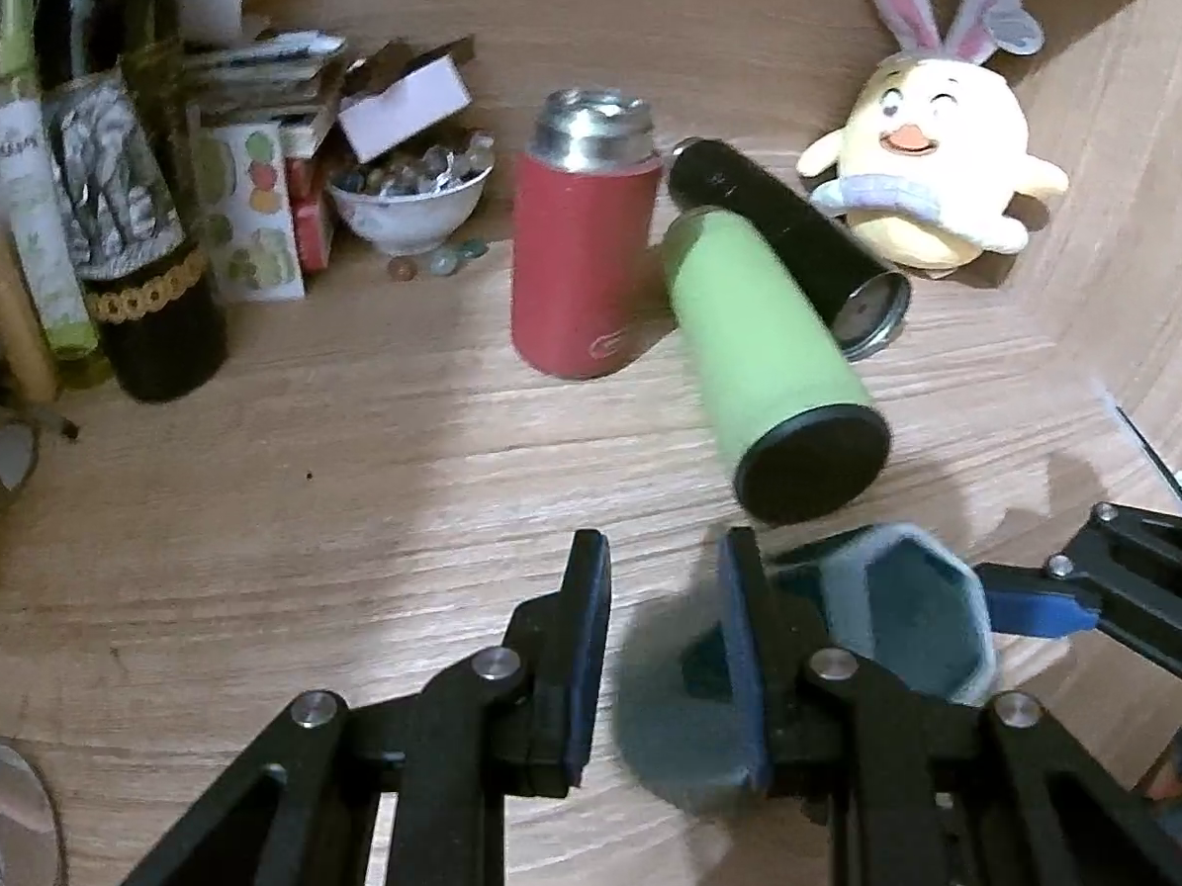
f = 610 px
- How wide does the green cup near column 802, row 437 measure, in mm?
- about 59 mm
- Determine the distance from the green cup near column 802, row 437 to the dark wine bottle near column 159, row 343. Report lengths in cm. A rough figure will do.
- about 28 cm
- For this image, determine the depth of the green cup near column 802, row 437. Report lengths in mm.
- about 208 mm
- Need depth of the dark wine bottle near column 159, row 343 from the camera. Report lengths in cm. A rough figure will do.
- about 20 cm
